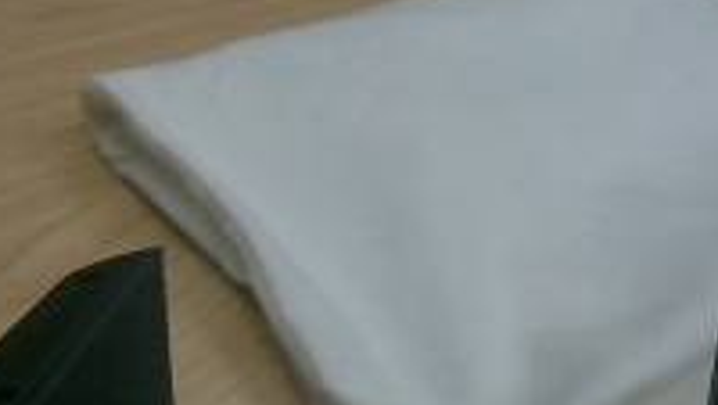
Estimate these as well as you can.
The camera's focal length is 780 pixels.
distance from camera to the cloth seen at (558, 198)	24 centimetres
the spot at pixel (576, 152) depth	26 centimetres
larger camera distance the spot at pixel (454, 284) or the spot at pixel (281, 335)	the spot at pixel (454, 284)
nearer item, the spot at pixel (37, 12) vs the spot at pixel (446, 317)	the spot at pixel (446, 317)
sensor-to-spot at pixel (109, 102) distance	22 centimetres
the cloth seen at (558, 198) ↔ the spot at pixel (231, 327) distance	11 centimetres
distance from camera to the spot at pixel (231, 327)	18 centimetres
